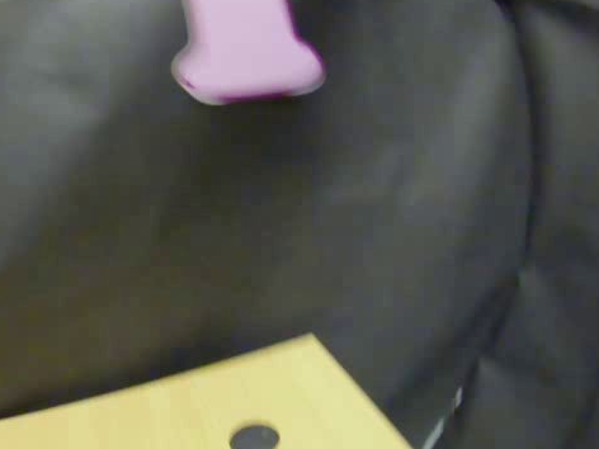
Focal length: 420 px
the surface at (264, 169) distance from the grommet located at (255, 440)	34.3 cm.
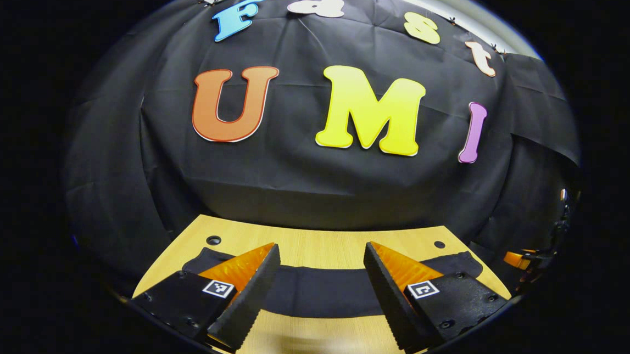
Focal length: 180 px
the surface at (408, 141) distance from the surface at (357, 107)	21.9 cm.
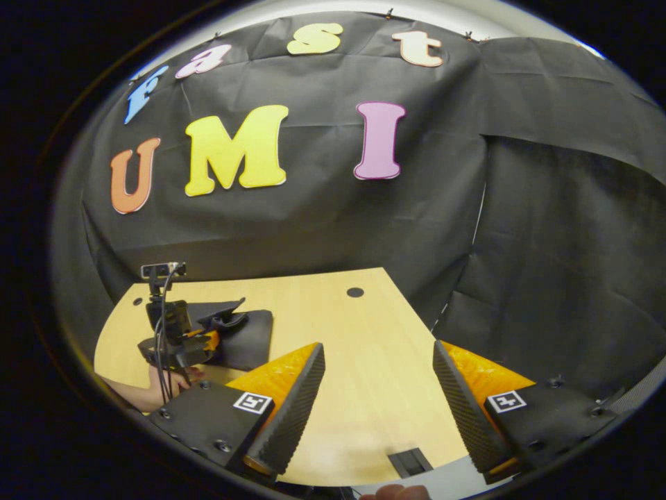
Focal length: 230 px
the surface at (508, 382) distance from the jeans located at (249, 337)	54.8 cm.
